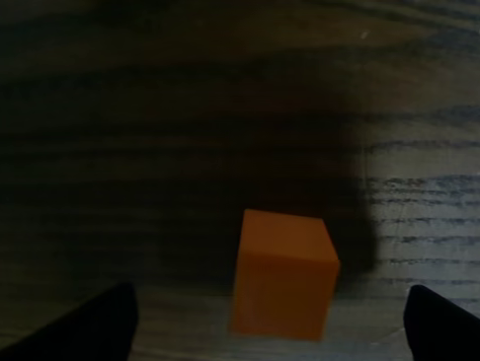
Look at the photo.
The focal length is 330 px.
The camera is 9.9 centimeters above the table.
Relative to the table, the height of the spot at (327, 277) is 2.6 centimeters.
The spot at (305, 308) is 2.6 centimeters above the table.
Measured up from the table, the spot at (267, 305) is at 2.6 centimeters.
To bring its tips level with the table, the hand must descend 1.7 centimeters.
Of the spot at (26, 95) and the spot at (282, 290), the spot at (282, 290) is higher.
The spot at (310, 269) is 2.6 centimeters above the table.
